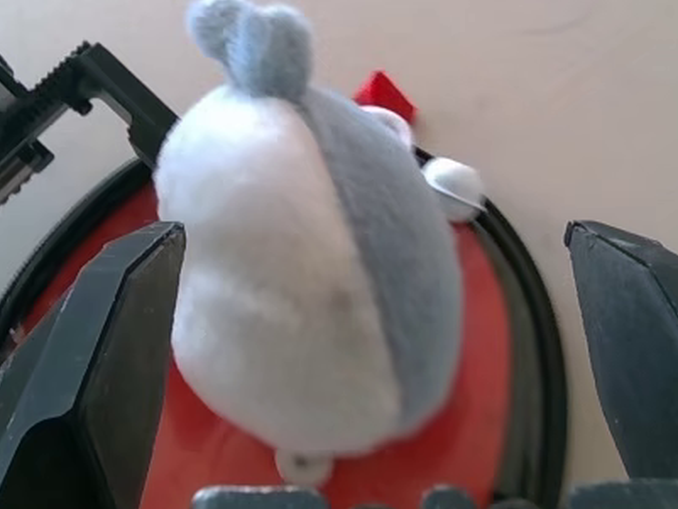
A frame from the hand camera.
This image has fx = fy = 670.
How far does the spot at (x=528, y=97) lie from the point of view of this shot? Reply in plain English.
Looking through the camera, the spot at (x=528, y=97) is about 24.0 cm away.
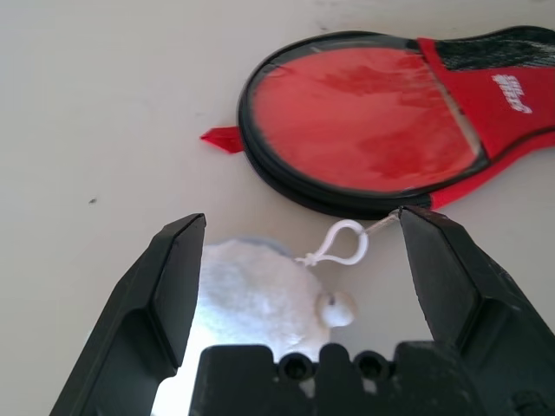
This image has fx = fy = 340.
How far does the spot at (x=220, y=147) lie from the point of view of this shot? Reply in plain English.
Looking through the camera, the spot at (x=220, y=147) is about 24.9 cm away.
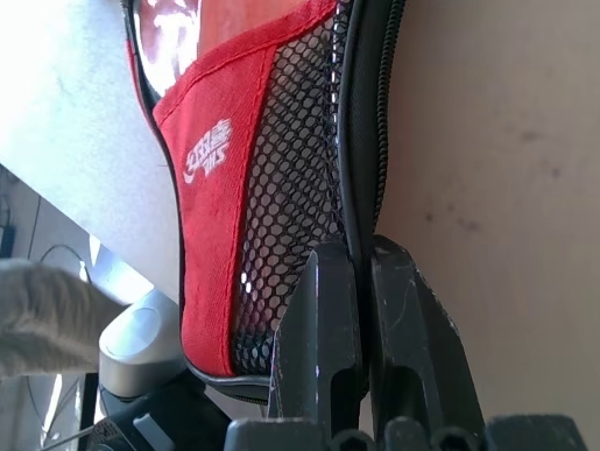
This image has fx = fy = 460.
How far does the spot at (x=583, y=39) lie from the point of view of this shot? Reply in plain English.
Looking through the camera, the spot at (x=583, y=39) is about 12.0 cm away.
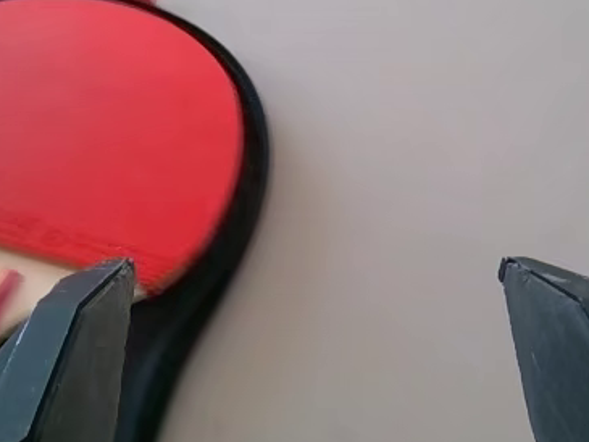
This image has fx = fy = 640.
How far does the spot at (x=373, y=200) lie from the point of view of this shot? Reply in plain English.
Looking through the camera, the spot at (x=373, y=200) is about 28.7 cm away.
